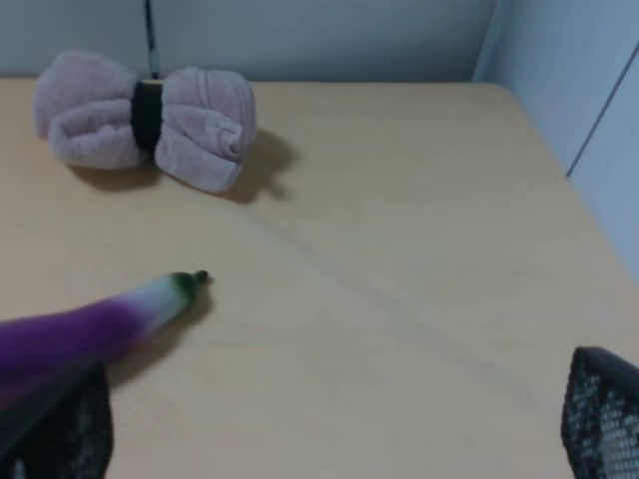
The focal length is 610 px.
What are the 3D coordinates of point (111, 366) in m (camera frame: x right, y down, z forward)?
(-0.144, 0.086, 0.419)

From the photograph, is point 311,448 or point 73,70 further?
point 73,70

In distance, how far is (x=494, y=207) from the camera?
22.55 inches

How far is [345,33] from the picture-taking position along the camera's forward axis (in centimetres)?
70.5

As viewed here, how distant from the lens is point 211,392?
41.5cm

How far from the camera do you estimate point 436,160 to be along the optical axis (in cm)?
61.2

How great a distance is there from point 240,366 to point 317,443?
3.02 inches

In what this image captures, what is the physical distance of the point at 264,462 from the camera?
387 mm

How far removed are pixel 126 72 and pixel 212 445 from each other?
32.2 centimetres

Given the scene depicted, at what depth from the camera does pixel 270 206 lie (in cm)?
54.3

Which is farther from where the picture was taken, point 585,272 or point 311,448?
point 585,272

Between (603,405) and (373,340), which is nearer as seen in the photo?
(603,405)

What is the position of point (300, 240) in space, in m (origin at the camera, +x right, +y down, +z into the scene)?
(-0.019, 0.000, 0.518)

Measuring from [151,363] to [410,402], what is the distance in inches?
7.19

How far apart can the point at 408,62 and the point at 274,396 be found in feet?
1.594

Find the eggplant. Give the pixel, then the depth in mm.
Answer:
(90, 329), 389 mm

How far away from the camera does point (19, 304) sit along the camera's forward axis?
1.456ft

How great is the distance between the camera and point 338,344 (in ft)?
1.481
